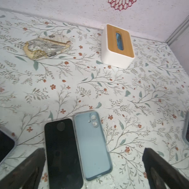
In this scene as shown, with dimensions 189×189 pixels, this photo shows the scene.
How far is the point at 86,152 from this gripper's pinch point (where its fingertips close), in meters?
0.195

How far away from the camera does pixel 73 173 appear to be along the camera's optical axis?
0.780ft

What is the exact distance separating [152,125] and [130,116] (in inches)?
3.44

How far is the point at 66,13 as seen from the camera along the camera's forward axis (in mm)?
496

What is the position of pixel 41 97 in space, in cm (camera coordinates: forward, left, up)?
(29.7, 14.9, -0.9)

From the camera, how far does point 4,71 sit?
11.80 inches

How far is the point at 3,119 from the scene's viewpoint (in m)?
0.247

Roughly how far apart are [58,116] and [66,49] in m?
0.239

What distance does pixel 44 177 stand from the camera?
225 millimetres

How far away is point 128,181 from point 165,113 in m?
0.274

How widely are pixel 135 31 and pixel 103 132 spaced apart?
2.041 feet

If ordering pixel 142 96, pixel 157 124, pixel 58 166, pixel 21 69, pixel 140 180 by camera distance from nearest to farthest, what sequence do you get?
1. pixel 58 166
2. pixel 140 180
3. pixel 21 69
4. pixel 157 124
5. pixel 142 96

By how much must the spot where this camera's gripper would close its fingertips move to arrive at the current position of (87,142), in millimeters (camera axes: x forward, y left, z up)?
(182, 18, -67)

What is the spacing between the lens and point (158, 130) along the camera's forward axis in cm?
36.3

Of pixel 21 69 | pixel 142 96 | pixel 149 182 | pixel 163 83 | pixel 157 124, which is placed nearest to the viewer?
pixel 149 182

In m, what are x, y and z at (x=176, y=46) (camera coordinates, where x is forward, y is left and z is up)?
(0.716, -0.554, 0.303)

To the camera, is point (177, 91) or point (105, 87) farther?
point (177, 91)

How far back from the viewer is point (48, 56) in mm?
366

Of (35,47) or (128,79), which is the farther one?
(128,79)

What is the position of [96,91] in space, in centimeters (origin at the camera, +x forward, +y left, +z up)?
(36.0, -0.4, 0.8)

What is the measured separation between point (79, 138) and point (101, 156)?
7.1cm

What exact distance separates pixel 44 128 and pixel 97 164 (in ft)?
0.501

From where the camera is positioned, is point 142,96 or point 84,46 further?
point 84,46

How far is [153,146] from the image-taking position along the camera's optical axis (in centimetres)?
33.2

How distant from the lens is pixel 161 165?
0.071 meters

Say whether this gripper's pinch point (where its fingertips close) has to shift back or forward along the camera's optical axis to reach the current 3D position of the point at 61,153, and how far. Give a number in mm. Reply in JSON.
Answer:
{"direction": "forward", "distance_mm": 152}

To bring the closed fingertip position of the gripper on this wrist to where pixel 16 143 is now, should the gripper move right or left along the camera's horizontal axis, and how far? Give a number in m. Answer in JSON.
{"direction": "left", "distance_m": 0.172}
